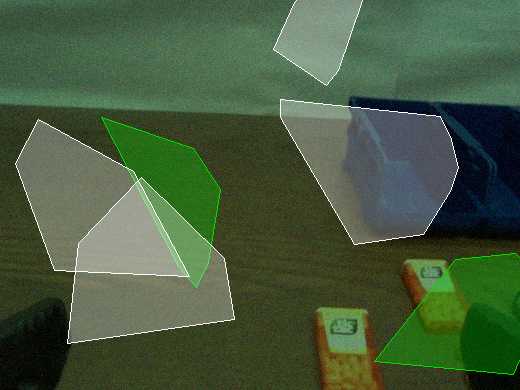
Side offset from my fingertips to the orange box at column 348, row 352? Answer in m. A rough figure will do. Just about 0.05 m to the right.
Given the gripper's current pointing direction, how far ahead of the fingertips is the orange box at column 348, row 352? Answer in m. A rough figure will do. It's 0.12 m.
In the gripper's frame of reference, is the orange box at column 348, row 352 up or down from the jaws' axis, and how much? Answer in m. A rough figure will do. Approximately 0.15 m down.
